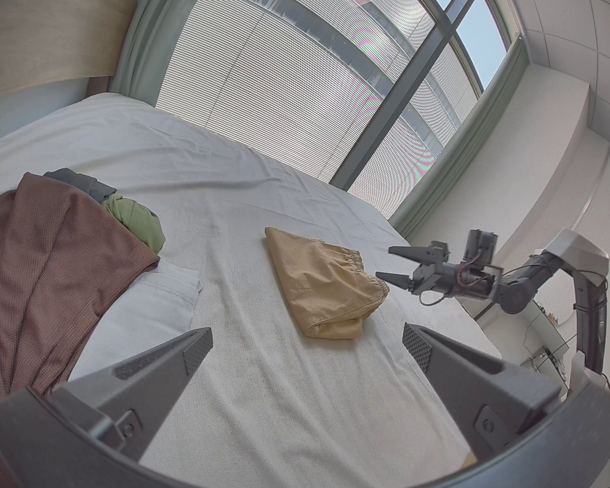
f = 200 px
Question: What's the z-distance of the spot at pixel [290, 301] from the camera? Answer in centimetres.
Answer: 35.9 cm.

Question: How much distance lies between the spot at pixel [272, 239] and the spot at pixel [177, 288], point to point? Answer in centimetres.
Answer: 24.5 cm.

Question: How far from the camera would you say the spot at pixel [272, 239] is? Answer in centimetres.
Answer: 45.2 cm.

